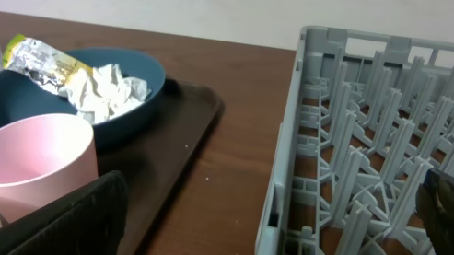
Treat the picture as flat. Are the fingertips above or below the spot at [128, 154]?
below
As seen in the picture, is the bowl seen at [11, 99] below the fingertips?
no
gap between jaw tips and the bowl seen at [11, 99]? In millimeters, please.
about 405 millimeters
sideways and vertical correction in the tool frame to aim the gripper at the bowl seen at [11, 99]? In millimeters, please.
311 millimeters left / 90 millimeters down
